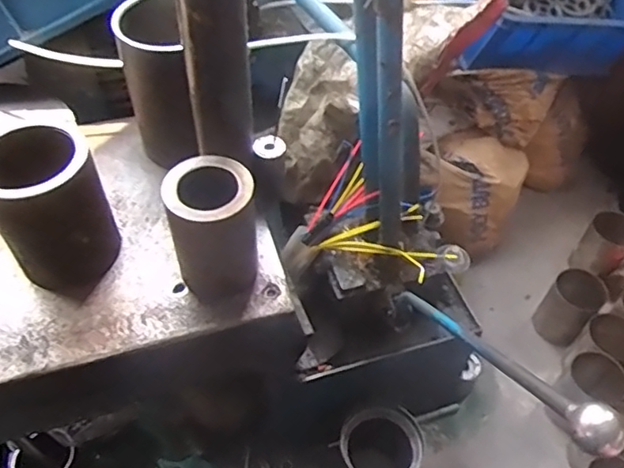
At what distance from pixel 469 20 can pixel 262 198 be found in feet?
1.18

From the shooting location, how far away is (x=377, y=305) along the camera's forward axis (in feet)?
2.53

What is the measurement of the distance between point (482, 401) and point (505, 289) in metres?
0.25

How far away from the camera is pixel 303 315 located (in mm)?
723

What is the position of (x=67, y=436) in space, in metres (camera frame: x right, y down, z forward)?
(-0.361, 0.299, 0.854)

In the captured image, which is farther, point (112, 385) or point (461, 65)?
point (461, 65)

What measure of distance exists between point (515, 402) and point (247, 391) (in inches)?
19.00

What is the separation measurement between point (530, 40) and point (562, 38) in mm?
66

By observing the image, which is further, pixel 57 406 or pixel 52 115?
pixel 52 115

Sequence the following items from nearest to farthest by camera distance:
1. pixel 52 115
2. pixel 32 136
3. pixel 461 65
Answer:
pixel 32 136, pixel 52 115, pixel 461 65

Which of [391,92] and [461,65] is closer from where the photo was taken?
[391,92]

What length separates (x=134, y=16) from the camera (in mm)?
784

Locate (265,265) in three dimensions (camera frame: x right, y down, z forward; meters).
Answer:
(-0.054, 0.036, 0.675)

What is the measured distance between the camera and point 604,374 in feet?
3.14

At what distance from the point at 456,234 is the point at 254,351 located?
60.4 cm

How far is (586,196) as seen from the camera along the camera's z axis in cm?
134.6

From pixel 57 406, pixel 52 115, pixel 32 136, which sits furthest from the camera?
pixel 52 115

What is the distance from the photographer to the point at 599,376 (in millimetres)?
962

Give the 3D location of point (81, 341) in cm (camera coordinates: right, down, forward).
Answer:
(-24.0, 11.2, 60.2)

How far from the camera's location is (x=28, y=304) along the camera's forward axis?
632 millimetres

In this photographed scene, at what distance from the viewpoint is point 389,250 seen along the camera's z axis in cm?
74.2

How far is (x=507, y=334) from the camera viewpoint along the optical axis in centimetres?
111.5

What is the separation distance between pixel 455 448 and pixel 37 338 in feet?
2.25
